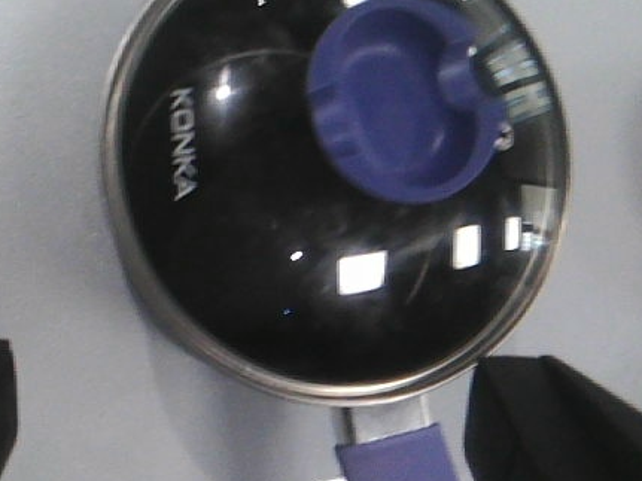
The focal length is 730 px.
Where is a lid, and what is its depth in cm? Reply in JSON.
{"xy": [322, 289], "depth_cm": 23.3}
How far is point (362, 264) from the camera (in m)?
0.23
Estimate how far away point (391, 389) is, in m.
0.24
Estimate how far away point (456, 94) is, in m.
0.21
